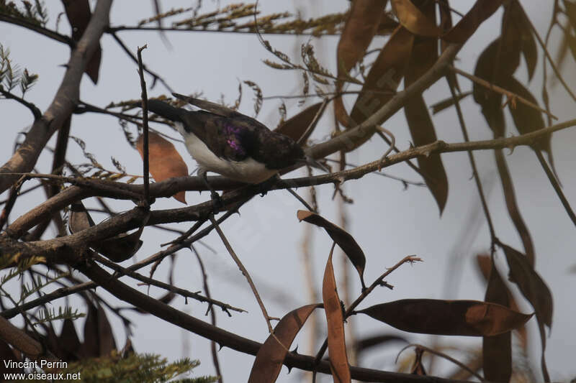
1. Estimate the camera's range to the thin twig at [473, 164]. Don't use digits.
Sixty-two centimetres.
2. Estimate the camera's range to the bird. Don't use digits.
Sixty-four centimetres.
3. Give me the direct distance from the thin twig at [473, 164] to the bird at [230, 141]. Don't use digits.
Sixteen centimetres.
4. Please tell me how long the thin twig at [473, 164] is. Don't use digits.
Twelve centimetres.
